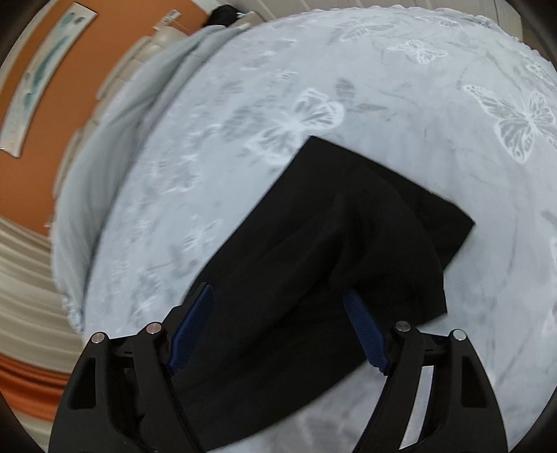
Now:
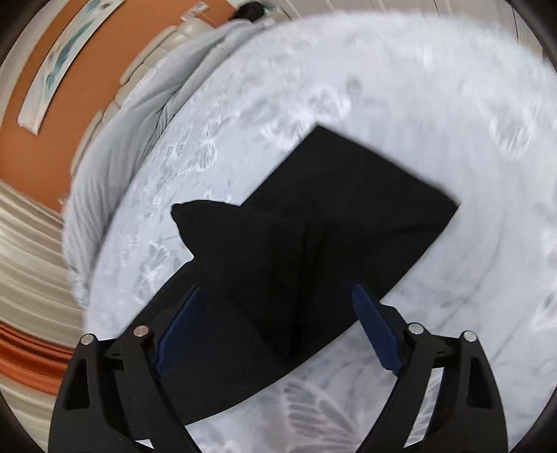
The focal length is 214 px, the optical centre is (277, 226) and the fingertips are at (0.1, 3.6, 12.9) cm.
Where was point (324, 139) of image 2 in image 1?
[321, 151]
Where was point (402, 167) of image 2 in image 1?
[411, 181]
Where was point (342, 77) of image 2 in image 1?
[330, 80]
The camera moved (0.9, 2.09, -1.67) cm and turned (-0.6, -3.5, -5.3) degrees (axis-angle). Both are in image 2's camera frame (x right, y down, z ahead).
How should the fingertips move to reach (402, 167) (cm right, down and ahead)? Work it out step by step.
Match in image 1: (411, 181)
Lens distortion: significant, but it mostly cancels in the depth
Without the rotation = (411, 181) rotated by (0.6, 3.5, 5.3) degrees = (434, 190)
Disparity in x = 434 − 402 = 32 px
Pixels from centre = 434 − 277 = 157 px
Depth = (focal length × move right − pixels from centre × move ahead) / disparity = (214 × 0.9 − 157 × (-1.67)) / 32 = (192.6 − (-262.19)) / 32 = 454.79 / 32 = 14.2 cm
Right of the camera ≈ 9.8 cm
Down from the camera ≈ -4.6 cm
Offset = (right, down, depth) − fingertips = (9.8, -4.6, 14.2) − (0.1, 3.6, 12.9) = (9.7, -8.2, 1.3) cm
If I closed now, would that point be between the fingertips? no
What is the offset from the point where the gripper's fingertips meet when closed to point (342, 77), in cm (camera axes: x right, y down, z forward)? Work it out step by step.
Match in image 1: (330, 80)
Lens distortion: significant, but it mostly cancels in the depth
Without the rotation = (330, 80) rotated by (0.6, 3.5, 5.3) degrees = (358, 80)
Disparity in x = 358 − 342 = 16 px
Pixels from centre = 358 − 277 = 81 px
Depth = (focal length × move right − pixels from centre × move ahead) / disparity = (214 × 0.9 − 81 × (-1.67)) / 16 = (192.6 − (-135.27)) / 16 = 327.87 / 16 = 20.5 cm
Right of the camera ≈ 7.9 cm
Down from the camera ≈ -18.1 cm
Offset = (right, down, depth) − fingertips = (7.9, -18.1, 20.5) − (0.1, 3.6, 12.9) = (7.8, -21.7, 7.6) cm
If I closed now, would that point be between the fingertips? no
